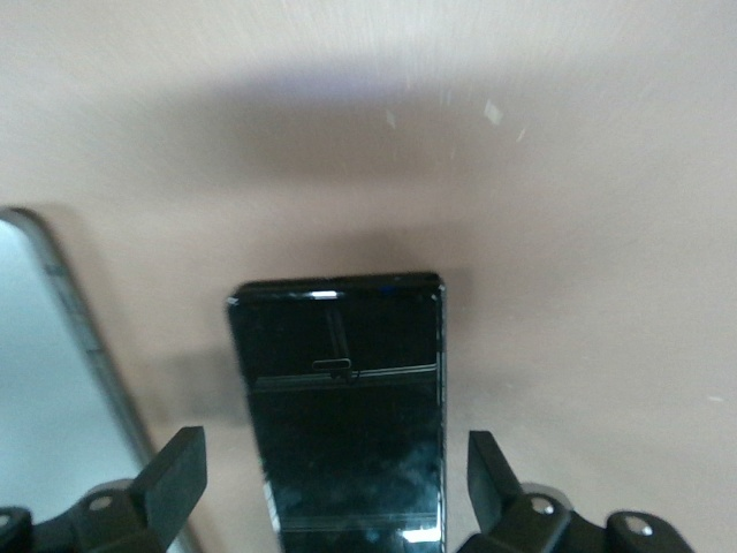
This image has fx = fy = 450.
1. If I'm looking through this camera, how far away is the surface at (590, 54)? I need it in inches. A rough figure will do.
4 inches
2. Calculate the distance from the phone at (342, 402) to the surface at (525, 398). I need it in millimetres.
67 millimetres
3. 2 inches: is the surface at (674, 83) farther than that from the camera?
yes
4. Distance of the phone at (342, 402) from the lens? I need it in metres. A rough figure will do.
0.14 metres
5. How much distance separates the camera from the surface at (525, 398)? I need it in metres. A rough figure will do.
0.16 metres
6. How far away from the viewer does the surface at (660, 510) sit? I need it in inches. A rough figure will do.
7 inches
